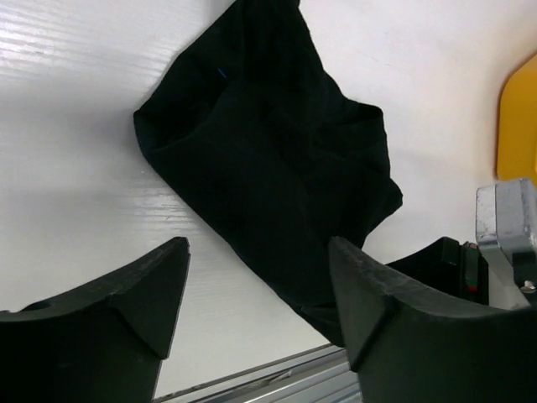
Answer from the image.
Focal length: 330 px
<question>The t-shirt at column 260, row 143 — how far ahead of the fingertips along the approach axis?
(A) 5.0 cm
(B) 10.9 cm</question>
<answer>B</answer>
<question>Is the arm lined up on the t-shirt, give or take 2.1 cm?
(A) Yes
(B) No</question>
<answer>B</answer>
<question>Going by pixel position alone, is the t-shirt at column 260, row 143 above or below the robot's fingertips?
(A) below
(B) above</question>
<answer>B</answer>
